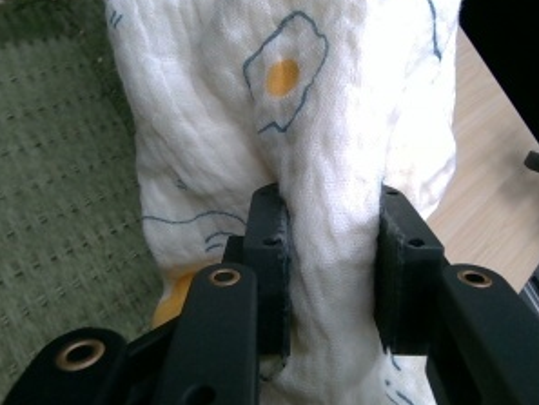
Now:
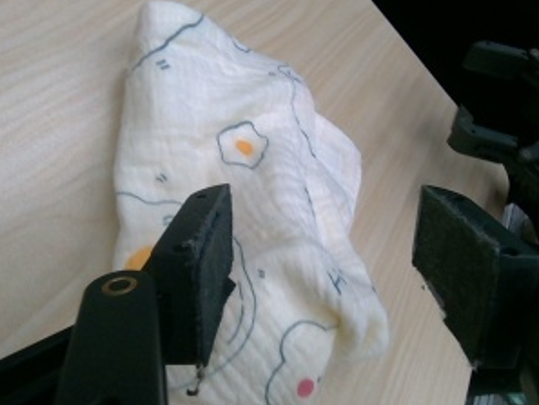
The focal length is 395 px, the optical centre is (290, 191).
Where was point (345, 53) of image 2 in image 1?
[474, 106]
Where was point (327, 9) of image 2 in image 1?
[466, 82]
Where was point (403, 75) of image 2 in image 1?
[507, 126]
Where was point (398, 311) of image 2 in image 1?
[484, 237]
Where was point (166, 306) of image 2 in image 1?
on the gripper
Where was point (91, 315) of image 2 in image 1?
on the gripper
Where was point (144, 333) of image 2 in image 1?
on the gripper
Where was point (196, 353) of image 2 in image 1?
on the gripper
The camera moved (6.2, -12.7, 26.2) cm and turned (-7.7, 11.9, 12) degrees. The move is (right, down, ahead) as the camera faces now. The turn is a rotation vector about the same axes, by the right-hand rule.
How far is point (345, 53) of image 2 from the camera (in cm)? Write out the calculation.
Match in image 1: (474, 106)
Lens distortion: small
Corrected for the turn = (474, 106) rotated by (7.7, -11.9, -12) degrees = (362, 29)
Shift in y = 29 − 53 = -24 px
Pixels from centre = 29 − 191 = -162 px
Depth = (focal length × move down − pixels from centre × move ahead) ÷ shift = (395 × (-12.7) − (-162) × 26.2) ÷ (-24) = (-5016.5 − (-4244.4)) ÷ (-24) = -772.1 ÷ (-24) = 32.2 cm
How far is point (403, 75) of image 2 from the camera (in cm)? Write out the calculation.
Match in image 1: (507, 126)
Lens distortion: small
Corrected for the turn = (507, 126) rotated by (7.7, -11.9, -12) degrees = (394, 44)
Shift in y = 44 − 75 = -31 px
Pixels from centre = 44 − 191 = -147 px
Depth = (focal length × move down − pixels from centre × move ahead) ÷ shift = (395 × (-12.7) − (-147) × 26.2) ÷ (-31) = (-5016.5 − (-3851.4)) ÷ (-31) = -1165.1 ÷ (-31) = 37.6 cm
